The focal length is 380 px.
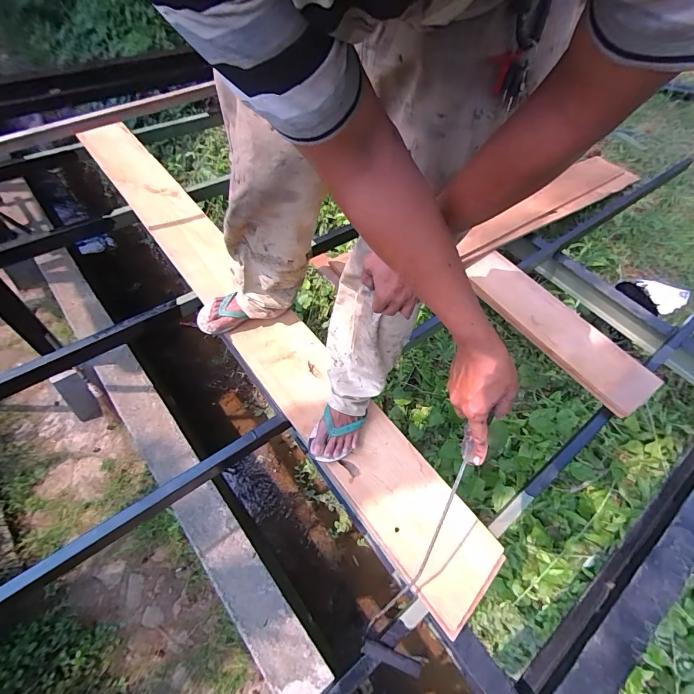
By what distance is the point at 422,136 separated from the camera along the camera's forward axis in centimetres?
45.7

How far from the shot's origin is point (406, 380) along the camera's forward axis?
1618 mm

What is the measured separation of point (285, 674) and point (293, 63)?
2.864 metres

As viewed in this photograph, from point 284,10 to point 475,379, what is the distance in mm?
393

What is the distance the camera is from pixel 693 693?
3.781 feet

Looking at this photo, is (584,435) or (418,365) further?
(418,365)

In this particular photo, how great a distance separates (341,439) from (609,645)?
0.656 meters

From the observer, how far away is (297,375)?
988 millimetres

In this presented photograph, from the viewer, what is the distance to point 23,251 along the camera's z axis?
4.281 feet

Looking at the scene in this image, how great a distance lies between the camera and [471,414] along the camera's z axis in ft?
1.569

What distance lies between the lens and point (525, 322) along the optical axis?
1137mm

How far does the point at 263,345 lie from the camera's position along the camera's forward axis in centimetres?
102.2

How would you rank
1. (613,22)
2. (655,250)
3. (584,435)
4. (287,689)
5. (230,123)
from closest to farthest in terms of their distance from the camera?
(613,22) → (230,123) → (584,435) → (655,250) → (287,689)

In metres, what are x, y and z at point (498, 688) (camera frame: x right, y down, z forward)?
(0.293, 0.660, 0.725)

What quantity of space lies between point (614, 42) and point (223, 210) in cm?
226.0

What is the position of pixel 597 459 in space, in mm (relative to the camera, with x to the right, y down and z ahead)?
(861, 387, 1285)

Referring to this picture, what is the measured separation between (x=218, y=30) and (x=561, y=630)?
1.206 meters

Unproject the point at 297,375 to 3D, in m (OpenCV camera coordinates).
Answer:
(-0.131, 0.076, 0.986)

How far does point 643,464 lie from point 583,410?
0.794 ft

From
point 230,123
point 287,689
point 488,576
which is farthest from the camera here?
point 287,689

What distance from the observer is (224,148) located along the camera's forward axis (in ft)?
7.352

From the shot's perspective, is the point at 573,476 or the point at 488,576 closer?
the point at 488,576

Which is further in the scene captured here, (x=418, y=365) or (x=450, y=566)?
(x=418, y=365)
